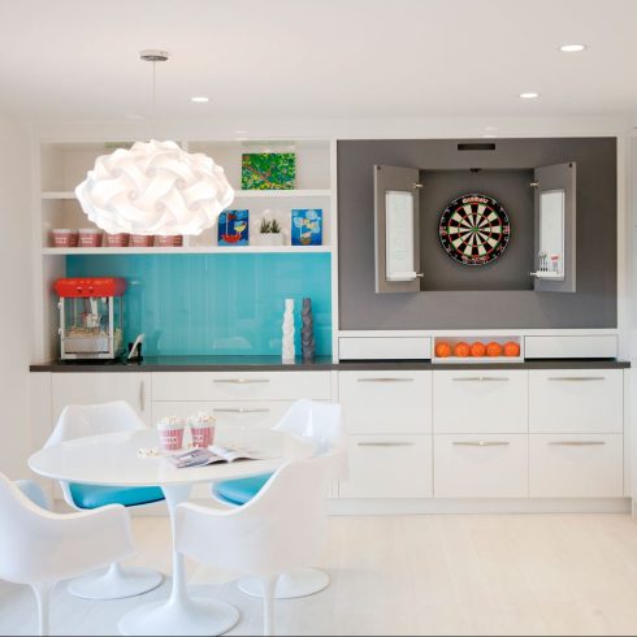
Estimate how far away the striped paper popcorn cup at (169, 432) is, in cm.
384.2
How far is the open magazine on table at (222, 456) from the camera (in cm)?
369.9
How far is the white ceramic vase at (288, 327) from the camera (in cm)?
585.9
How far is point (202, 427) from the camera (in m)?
3.920
